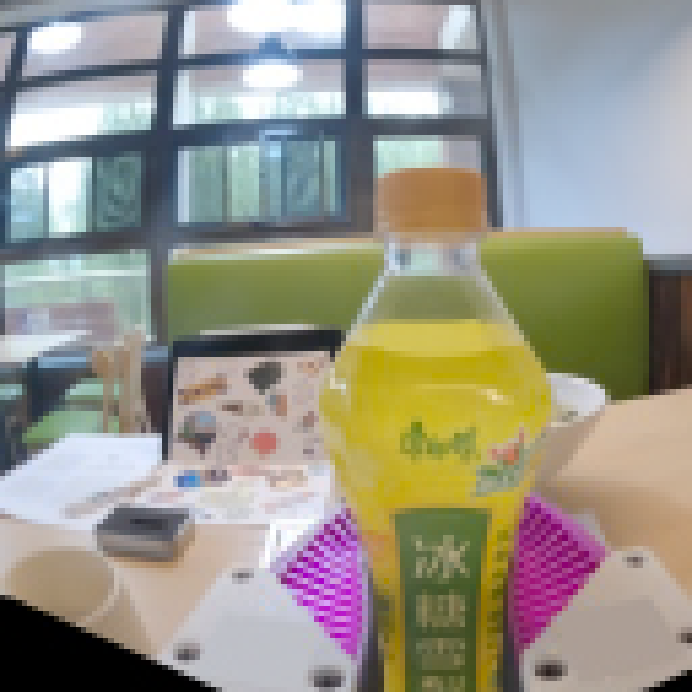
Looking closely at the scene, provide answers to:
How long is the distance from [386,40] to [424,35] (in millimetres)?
283

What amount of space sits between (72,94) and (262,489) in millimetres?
3316

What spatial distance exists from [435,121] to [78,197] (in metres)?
2.491

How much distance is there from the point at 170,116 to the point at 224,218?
81.0 centimetres

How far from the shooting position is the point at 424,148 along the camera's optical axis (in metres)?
2.936

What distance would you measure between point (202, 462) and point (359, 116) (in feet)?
9.256

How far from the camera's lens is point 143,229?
2.806 m

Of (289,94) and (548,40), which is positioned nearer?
(548,40)

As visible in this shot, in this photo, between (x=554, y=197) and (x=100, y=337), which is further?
(x=100, y=337)

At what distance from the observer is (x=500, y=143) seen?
286.7 cm

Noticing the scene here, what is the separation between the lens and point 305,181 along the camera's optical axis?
2.899 metres

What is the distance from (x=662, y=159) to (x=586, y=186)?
62.7cm

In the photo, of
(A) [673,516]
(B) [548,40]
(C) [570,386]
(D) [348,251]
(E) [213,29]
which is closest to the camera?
(A) [673,516]

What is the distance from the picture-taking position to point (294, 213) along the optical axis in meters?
2.926

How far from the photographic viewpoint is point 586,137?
1807mm

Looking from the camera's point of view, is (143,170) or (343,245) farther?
(143,170)

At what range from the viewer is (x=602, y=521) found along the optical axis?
32.8 cm

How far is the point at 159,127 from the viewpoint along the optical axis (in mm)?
2694

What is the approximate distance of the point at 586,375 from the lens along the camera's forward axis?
1.184 metres

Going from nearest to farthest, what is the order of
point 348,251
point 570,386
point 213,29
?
point 570,386 < point 348,251 < point 213,29

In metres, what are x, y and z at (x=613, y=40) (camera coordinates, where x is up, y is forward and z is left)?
(1.240, 1.383, -1.032)

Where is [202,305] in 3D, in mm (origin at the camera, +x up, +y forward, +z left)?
(97, 1173, 371)

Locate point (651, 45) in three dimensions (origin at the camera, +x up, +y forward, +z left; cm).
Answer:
(106.7, 115.5, -103.9)
